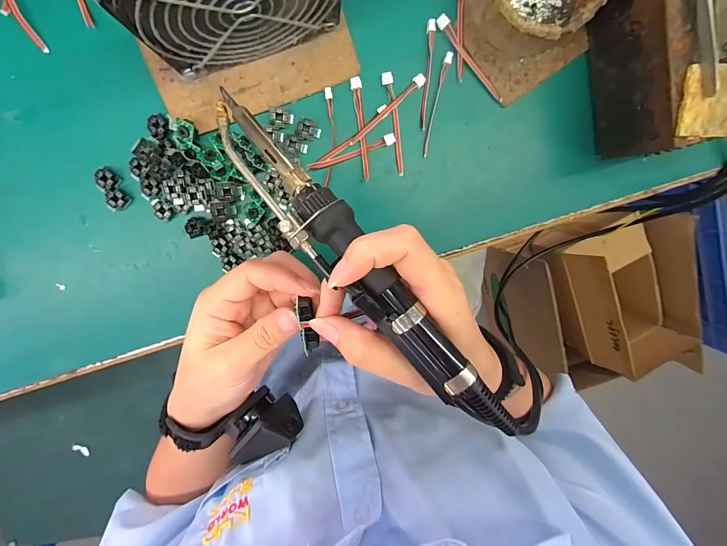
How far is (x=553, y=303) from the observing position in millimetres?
709

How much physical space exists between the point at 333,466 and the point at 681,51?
1.137 ft

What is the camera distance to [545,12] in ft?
0.84

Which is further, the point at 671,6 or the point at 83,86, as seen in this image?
the point at 83,86

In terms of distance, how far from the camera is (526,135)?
28.0 cm

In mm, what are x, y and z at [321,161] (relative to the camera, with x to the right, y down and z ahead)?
(-33, -88, 268)

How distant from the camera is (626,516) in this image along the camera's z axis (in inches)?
9.17

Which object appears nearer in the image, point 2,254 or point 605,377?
point 2,254

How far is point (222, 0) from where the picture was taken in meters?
0.18

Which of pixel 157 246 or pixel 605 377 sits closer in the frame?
pixel 157 246

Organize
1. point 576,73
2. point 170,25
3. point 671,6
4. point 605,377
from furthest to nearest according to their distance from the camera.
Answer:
point 605,377 > point 576,73 > point 671,6 > point 170,25

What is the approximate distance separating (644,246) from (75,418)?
120.2 cm

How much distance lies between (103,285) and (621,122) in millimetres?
428

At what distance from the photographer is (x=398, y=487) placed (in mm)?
218

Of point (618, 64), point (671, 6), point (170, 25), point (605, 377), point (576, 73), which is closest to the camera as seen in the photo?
point (170, 25)

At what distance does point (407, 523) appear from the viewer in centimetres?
20.1

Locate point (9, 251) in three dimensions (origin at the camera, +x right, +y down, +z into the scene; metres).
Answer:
(-0.282, -0.017, 0.270)

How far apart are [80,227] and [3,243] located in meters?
0.06

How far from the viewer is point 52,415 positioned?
58.4 centimetres

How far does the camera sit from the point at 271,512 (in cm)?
22.2

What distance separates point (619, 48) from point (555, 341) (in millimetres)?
626

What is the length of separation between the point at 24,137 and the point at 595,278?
2.740 ft

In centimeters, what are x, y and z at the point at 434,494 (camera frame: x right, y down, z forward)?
(4.5, 14.0, 21.5)
